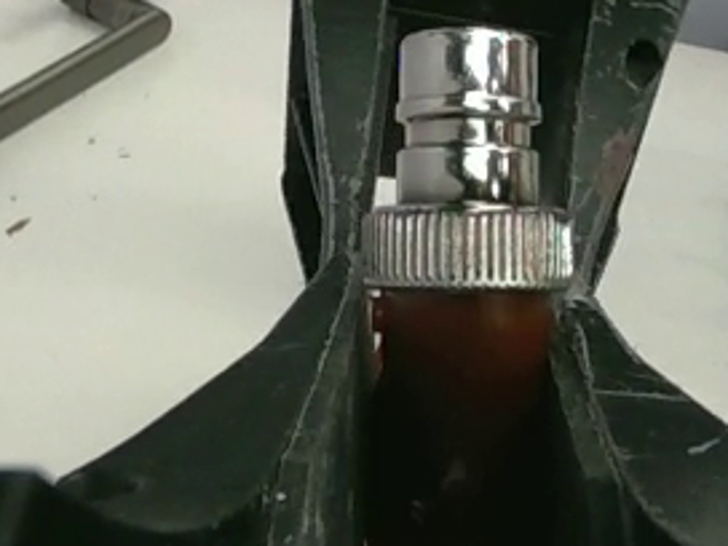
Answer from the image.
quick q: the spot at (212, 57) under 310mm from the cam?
No.
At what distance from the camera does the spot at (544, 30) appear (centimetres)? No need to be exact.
22cm.
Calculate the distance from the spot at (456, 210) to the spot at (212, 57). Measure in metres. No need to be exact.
0.63m.
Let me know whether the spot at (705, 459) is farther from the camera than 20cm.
No.
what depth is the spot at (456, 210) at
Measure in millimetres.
113mm.
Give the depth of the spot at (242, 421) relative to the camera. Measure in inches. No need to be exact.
4in.
